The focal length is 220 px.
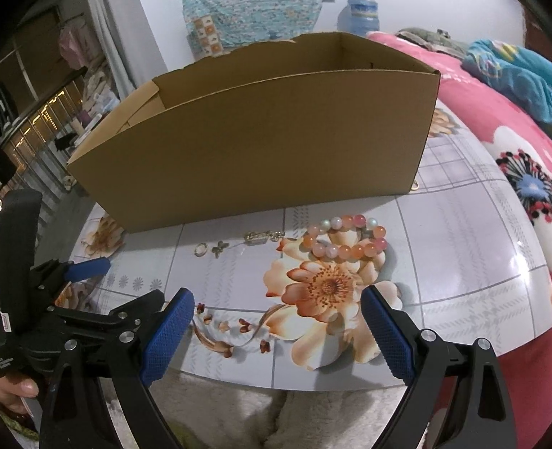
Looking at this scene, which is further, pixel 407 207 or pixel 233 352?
pixel 407 207

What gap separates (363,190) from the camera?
17.1 cm

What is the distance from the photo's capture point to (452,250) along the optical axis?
5.14 inches

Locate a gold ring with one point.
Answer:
(200, 249)

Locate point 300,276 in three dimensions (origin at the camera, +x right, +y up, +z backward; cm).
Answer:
(1.7, -3.7, -15.3)

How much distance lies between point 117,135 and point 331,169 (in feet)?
0.503

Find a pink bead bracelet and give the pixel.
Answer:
(346, 236)

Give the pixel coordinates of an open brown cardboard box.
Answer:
(258, 149)

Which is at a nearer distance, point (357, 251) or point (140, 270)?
point (357, 251)

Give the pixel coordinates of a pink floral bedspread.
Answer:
[517, 145]

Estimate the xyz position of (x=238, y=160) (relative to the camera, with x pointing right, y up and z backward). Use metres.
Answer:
(-0.025, 0.043, -0.143)

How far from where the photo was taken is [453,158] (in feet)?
0.564

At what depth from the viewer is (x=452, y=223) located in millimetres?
142

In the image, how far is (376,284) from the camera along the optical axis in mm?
137

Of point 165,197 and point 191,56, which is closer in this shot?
point 165,197

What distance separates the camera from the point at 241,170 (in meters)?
0.151

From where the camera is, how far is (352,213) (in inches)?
6.87

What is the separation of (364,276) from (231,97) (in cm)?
14.0

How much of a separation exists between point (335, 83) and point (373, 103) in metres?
0.027

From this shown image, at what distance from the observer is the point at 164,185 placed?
0.158 m
